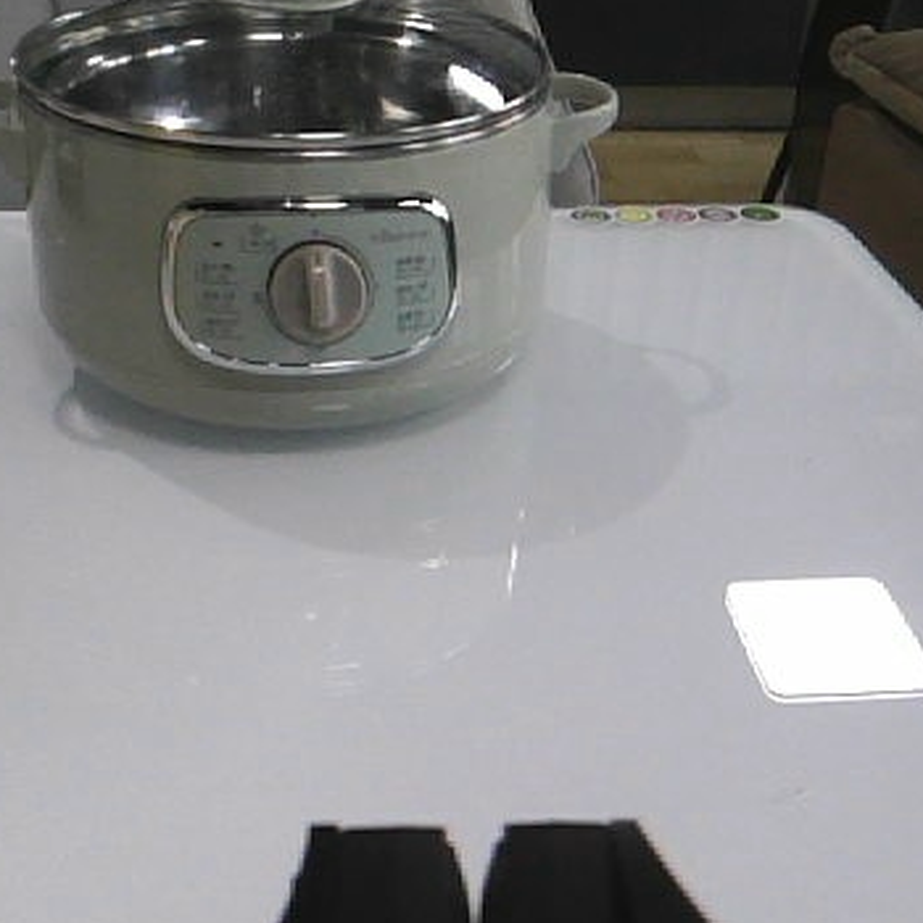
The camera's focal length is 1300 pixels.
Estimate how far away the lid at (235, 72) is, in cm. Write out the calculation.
True size ~ 23.1 cm
Endpoints: (17, 77), (547, 65)
Apparent size = sqrt((547 - 17)**2 + (77 - 65)**2) = 530 px
Distance from the camera = focal length * true size / apparent size = 1300 * 23.1 / 530 = 56.7 cm
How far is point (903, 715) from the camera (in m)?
0.464
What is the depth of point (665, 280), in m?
0.763
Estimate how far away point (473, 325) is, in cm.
57.5
